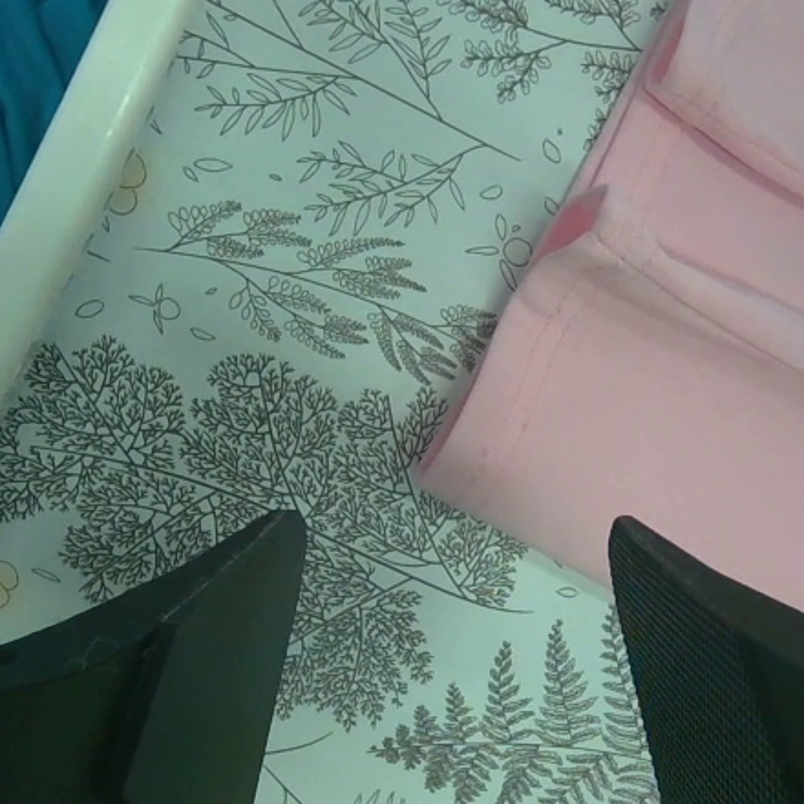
> In this image, is the pink cloth at (773, 348) less than 6 cm from the tips of the fingers? Answer yes or no.
No
